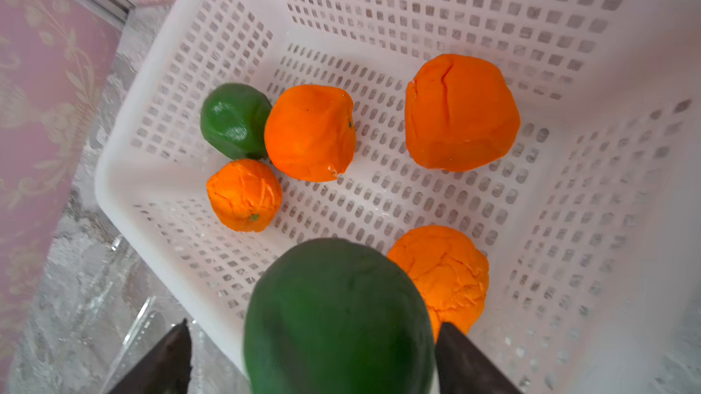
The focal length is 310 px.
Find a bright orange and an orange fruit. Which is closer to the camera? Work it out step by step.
Bright orange: at (462, 113), depth ≈ 19.5 cm
Orange fruit: at (245, 193), depth ≈ 25.9 cm
Compare the depths: 19.5 < 25.9
Closer: bright orange
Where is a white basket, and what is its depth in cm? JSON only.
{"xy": [611, 31], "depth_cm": 15.0}
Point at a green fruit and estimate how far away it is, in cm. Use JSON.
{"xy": [337, 326], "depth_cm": 9.0}
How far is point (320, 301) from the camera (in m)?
0.095
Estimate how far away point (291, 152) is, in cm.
23.8
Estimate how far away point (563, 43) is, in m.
0.173
